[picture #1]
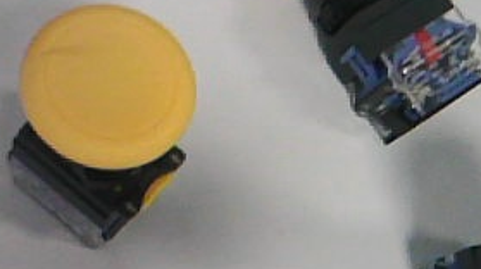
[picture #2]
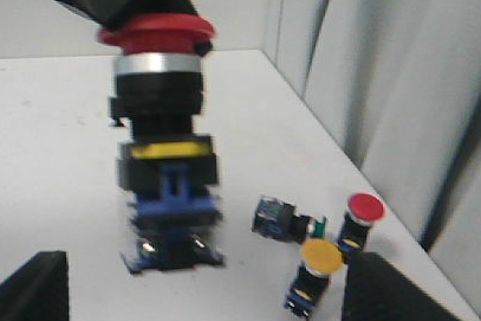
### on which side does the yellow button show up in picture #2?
right

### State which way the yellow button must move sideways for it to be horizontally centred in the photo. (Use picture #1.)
right

